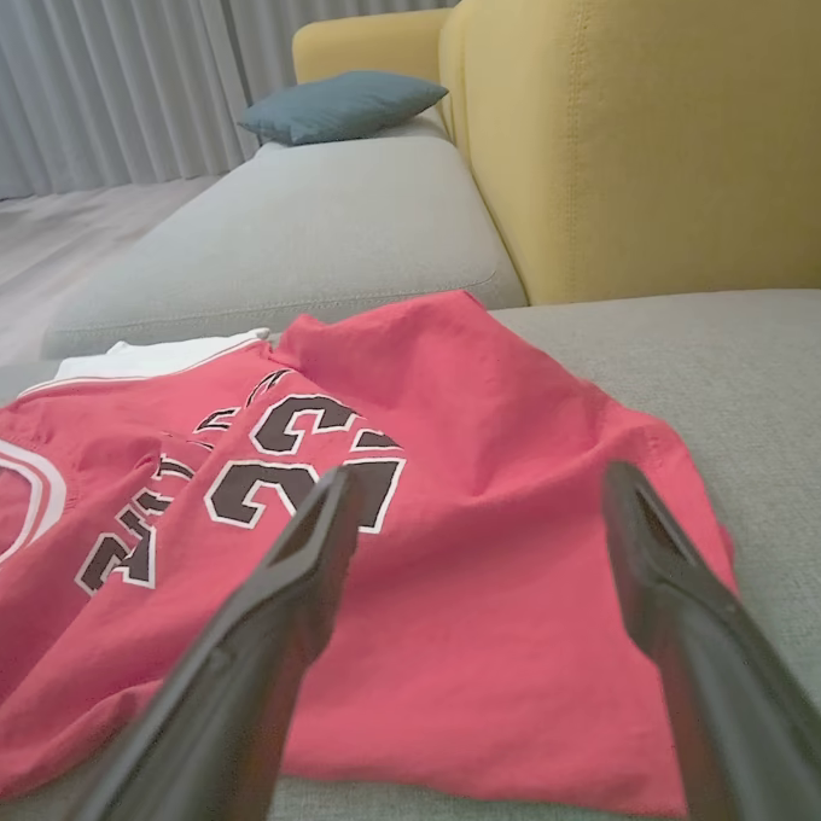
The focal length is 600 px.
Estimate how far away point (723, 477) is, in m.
0.280
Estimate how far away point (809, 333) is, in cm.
41.4
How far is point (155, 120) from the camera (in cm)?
328.0
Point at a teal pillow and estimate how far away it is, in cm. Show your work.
Pixel: (345, 106)
Endpoints: (253, 131), (436, 83)
Apparent size = sqrt((436 - 253)^2 + (131 - 83)^2) = 189 px
Real size ≈ 53.7 cm
Depth = focal length * real size / apparent size = 600 * 53.7 / 189 = 170.5 cm
